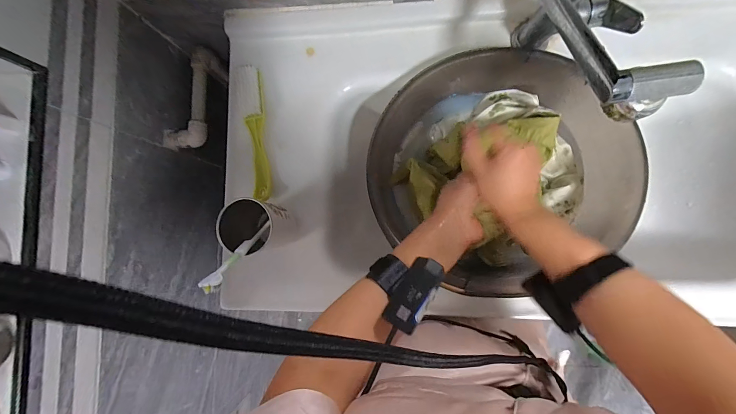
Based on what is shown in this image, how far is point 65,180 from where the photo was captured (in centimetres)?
44.6

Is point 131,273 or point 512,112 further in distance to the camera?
point 131,273

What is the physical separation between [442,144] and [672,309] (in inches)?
14.17

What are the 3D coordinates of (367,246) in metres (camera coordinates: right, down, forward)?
(0.000, 0.071, 0.573)

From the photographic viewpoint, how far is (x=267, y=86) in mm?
546

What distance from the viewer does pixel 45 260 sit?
1.381 ft

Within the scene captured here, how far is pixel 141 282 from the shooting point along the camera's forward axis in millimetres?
594

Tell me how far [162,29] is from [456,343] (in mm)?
735

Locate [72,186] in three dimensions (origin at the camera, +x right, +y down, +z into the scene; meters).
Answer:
(-0.429, -0.030, 0.456)

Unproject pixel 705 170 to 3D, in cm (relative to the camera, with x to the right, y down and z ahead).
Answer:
(57.0, -6.1, 53.2)

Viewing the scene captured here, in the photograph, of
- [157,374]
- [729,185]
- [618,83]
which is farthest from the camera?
[157,374]

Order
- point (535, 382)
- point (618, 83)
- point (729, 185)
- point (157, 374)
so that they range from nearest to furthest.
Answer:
point (618, 83) → point (535, 382) → point (729, 185) → point (157, 374)

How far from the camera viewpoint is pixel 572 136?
0.542 meters

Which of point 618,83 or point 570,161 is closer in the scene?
point 618,83

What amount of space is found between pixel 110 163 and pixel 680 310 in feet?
2.453

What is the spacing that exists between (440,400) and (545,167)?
0.441 metres

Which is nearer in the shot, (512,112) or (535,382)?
(535,382)

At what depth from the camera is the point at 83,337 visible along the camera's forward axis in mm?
479

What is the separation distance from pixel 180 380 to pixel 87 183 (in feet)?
1.503

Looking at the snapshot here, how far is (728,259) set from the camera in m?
0.501

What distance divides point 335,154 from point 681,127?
0.611m

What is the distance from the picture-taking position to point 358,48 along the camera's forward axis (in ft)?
1.810

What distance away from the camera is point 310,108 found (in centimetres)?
55.4
